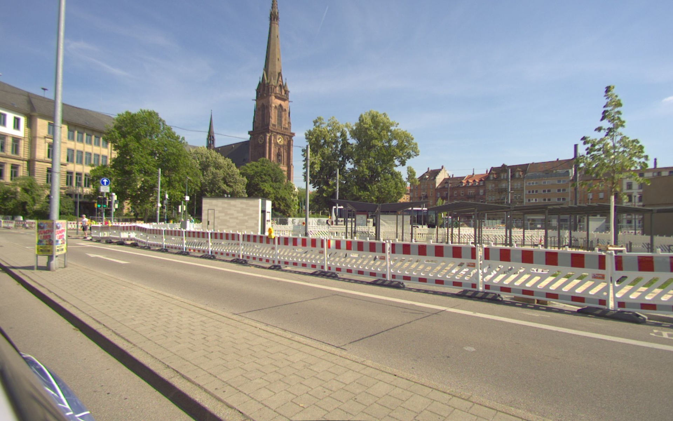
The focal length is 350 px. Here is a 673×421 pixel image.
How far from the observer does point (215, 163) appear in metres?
71.4

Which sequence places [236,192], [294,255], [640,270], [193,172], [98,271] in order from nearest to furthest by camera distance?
[640,270] → [98,271] → [294,255] → [193,172] → [236,192]

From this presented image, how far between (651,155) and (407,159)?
51.5 metres

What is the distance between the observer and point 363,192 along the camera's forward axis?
59055 millimetres

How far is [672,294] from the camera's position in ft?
25.3

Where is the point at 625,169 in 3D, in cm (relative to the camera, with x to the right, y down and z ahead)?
(891, -118, 1059)

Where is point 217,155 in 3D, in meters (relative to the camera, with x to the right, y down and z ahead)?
(-23.89, -11.05, 73.51)

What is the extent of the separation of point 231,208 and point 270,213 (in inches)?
120

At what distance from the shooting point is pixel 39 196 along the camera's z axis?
188 ft

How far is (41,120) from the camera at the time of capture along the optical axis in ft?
207

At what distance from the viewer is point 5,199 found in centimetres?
5602

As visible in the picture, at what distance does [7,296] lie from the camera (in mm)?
6552

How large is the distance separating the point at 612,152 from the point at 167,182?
68.9m

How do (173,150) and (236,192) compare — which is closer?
(173,150)

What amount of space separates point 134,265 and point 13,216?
62.5 metres

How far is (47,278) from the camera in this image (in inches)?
307

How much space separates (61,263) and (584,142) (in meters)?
17.0

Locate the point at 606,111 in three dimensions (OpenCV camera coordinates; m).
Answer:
(8.74, -3.01, 11.09)

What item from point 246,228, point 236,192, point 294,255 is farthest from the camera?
point 236,192

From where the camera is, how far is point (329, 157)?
203 feet

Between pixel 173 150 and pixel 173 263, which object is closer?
pixel 173 263

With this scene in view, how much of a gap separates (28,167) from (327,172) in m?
53.5

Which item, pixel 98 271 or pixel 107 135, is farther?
pixel 107 135
